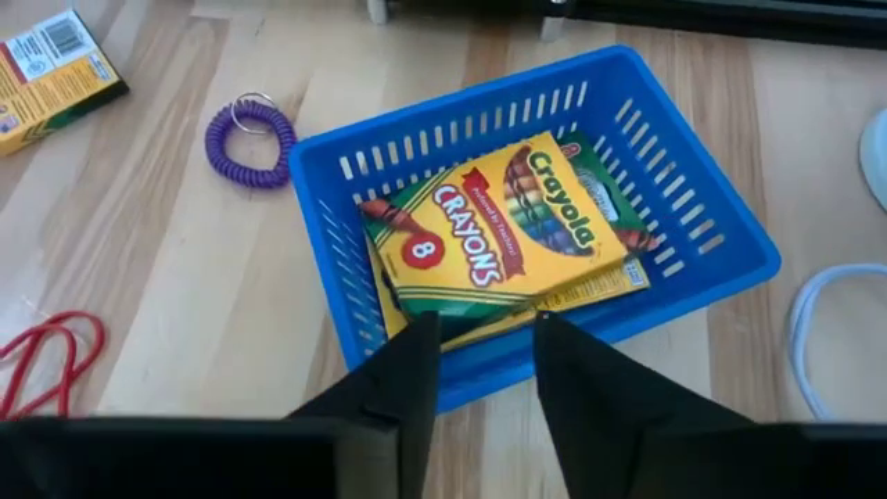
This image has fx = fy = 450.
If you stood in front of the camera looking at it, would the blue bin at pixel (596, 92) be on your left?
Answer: yes
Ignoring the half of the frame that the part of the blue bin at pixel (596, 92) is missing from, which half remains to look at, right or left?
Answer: right
